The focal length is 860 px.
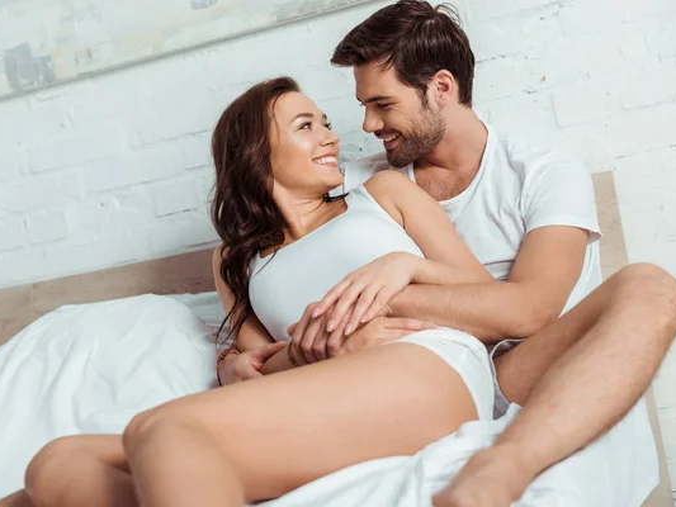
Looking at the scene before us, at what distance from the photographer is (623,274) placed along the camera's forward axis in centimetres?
139

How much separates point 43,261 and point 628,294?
5.91 ft

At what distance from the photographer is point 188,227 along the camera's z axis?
239 cm

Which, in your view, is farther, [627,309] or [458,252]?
[458,252]

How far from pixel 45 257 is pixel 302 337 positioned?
1.36 meters

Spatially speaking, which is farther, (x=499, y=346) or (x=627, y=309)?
(x=499, y=346)

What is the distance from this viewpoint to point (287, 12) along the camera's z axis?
224 cm

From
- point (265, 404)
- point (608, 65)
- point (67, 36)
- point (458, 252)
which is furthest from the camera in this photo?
point (67, 36)

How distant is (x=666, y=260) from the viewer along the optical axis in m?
2.01

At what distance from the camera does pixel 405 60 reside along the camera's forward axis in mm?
1898

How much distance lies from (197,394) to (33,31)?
66.6 inches

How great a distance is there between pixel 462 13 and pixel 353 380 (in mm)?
1235

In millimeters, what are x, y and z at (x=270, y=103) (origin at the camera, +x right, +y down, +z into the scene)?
(-143, -319, 1831)

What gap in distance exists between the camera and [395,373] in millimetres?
1231

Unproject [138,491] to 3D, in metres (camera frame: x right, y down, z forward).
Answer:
(-0.23, 0.28, 1.02)

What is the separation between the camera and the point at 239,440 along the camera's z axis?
3.67 feet

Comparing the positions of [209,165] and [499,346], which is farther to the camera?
[209,165]

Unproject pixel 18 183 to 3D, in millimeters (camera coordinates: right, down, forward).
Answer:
(-947, -209, 2567)

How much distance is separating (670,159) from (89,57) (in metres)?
1.58

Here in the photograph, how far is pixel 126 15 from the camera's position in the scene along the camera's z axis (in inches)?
94.2

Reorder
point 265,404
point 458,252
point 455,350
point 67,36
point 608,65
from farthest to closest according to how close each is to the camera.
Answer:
1. point 67,36
2. point 608,65
3. point 458,252
4. point 455,350
5. point 265,404

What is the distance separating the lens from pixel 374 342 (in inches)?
55.6

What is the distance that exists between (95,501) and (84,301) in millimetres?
1332
